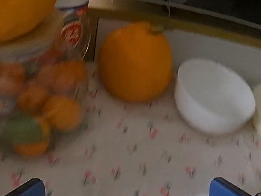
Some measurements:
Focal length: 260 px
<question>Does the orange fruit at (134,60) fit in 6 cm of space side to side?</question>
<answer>Nope</answer>
